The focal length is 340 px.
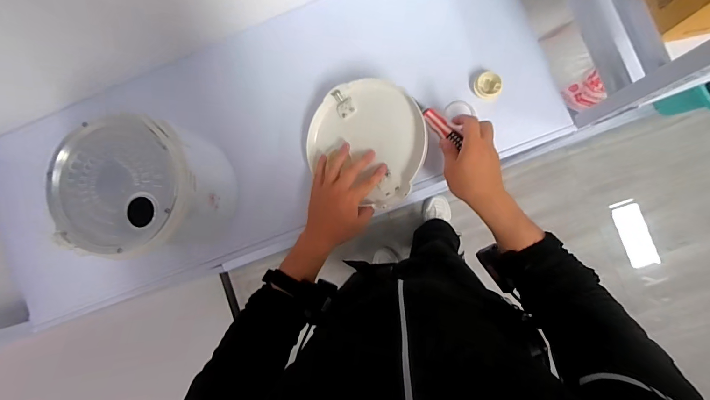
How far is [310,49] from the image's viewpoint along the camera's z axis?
676 mm

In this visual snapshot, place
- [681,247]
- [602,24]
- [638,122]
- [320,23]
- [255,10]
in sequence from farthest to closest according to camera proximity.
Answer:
[681,247] → [638,122] → [320,23] → [255,10] → [602,24]

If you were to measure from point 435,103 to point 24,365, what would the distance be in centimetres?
101.0

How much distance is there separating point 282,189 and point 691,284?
1.909 meters

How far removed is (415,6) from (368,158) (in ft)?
1.093

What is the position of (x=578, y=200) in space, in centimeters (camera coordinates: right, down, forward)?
(94.2, 0.1, 144.3)

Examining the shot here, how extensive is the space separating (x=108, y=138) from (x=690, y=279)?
7.220 ft

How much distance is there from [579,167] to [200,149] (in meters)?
1.451

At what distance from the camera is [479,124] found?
51.0cm

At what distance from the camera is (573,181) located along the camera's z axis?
1426mm

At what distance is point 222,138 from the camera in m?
0.630

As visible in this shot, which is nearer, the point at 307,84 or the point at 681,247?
the point at 307,84

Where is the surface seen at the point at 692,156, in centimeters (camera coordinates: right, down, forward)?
(146.7, -18.8, 148.3)

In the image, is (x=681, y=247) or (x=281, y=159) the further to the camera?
(x=681, y=247)

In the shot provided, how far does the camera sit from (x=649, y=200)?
1.652 metres

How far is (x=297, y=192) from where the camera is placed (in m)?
0.748

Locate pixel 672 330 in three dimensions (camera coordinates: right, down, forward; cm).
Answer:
(144.6, 59.5, 155.7)

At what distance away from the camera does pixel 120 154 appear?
0.466 meters

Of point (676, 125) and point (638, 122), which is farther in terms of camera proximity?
point (676, 125)

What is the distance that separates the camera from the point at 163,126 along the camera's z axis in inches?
18.23

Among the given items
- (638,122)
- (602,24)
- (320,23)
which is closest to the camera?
(602,24)

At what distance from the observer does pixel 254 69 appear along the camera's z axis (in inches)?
25.26

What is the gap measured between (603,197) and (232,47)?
5.067 feet
